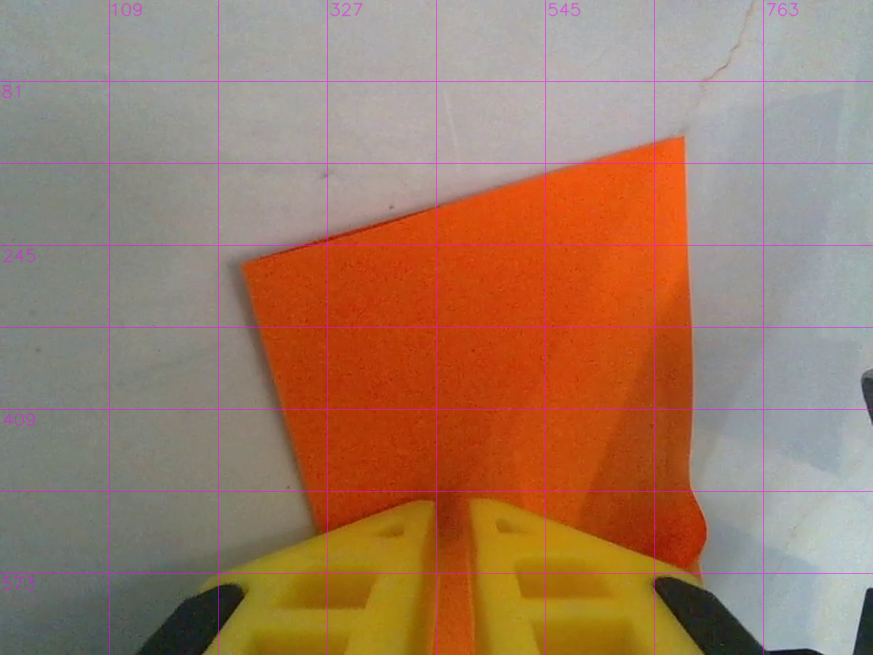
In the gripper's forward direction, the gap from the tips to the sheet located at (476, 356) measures 1.0 centimeters.
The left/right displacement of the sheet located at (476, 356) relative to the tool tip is 0.5 centimeters right.
